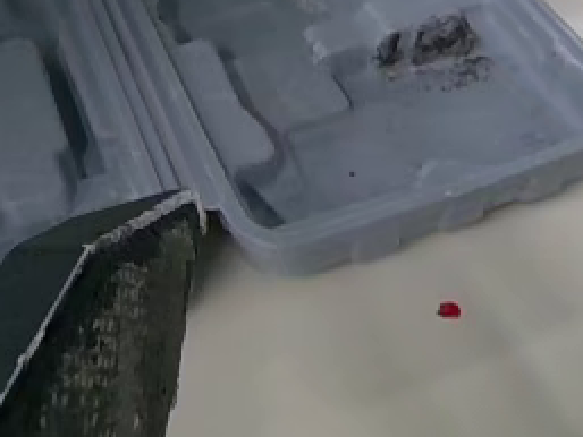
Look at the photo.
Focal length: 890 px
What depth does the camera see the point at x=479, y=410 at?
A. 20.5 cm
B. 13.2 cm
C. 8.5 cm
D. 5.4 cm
A
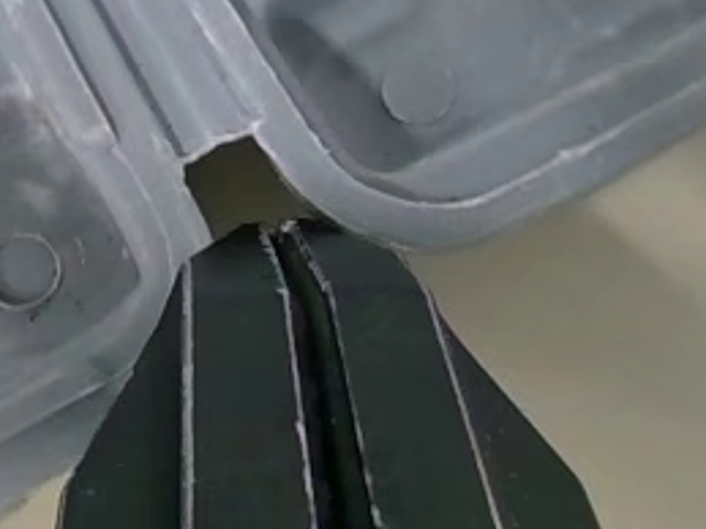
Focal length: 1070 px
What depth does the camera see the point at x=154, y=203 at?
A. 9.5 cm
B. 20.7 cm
A
